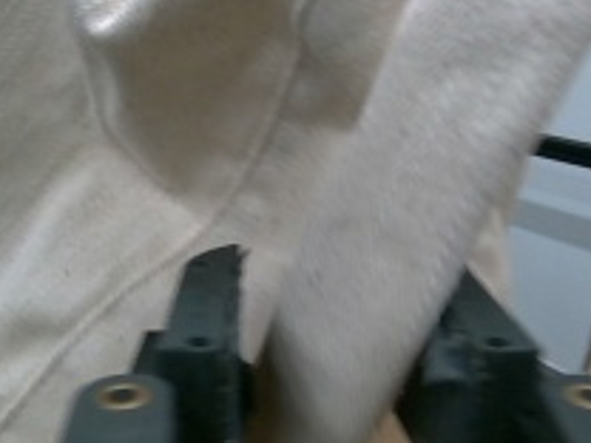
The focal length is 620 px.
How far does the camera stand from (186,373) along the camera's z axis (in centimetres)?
7.6

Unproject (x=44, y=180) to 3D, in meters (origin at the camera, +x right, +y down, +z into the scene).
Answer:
(-0.068, -0.011, 0.165)

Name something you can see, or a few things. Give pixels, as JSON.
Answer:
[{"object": "cap", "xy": [160, 132]}]

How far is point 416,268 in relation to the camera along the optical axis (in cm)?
8.4

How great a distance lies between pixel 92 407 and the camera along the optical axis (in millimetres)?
66

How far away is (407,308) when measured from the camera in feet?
0.276

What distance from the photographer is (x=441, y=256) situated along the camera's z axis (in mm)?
83

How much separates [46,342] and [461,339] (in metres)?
0.109

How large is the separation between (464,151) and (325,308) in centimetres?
2.9

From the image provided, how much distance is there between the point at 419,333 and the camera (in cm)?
8.4

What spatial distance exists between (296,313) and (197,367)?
22mm

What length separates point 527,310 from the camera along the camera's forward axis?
1.849 m

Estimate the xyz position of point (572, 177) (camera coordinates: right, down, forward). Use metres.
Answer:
(0.737, -0.115, 1.689)

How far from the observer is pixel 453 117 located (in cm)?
8.4
